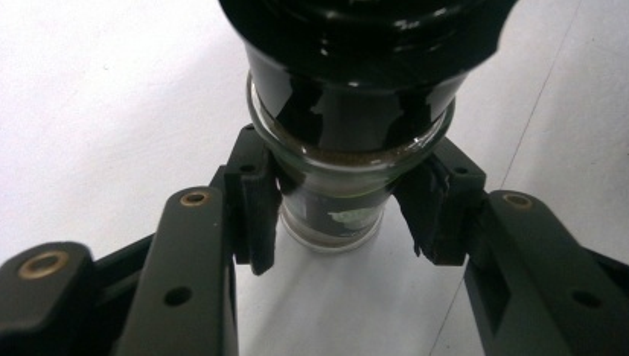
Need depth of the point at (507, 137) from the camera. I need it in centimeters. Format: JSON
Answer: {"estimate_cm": 15}
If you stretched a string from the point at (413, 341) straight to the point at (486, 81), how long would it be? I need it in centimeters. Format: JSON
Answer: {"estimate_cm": 13}
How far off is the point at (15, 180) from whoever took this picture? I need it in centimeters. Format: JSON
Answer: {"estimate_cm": 14}
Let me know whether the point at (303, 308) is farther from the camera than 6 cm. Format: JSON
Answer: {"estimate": true}
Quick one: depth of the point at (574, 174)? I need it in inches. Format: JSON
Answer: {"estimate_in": 6}
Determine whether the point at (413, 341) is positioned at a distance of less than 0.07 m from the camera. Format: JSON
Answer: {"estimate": false}
